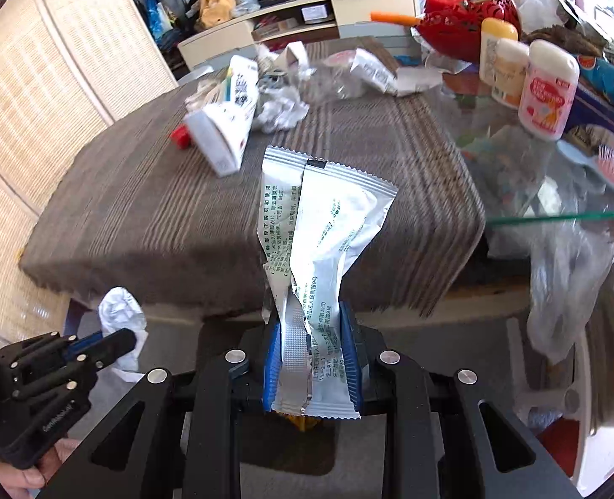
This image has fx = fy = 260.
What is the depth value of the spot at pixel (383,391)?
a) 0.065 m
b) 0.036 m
a
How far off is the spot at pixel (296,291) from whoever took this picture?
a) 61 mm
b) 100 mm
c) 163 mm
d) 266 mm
b
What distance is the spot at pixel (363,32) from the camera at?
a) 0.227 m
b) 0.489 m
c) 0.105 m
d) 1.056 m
d
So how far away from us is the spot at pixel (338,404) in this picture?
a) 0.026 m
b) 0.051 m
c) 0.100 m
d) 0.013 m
c
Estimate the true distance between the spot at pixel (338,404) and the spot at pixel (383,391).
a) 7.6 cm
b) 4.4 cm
b
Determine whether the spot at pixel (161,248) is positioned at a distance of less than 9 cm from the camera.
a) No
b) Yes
a
